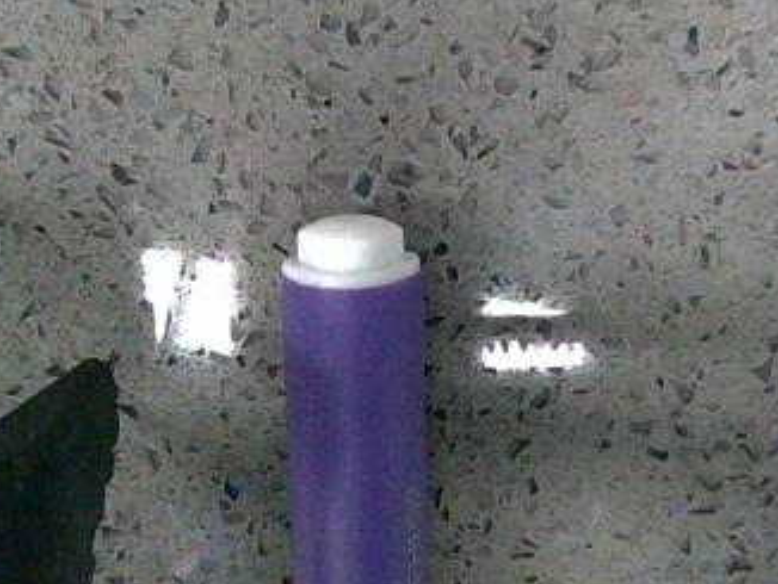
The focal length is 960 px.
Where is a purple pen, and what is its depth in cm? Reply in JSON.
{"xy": [354, 292], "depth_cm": 10.1}
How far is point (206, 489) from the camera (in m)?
0.12
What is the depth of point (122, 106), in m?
0.11
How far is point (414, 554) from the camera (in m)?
0.11
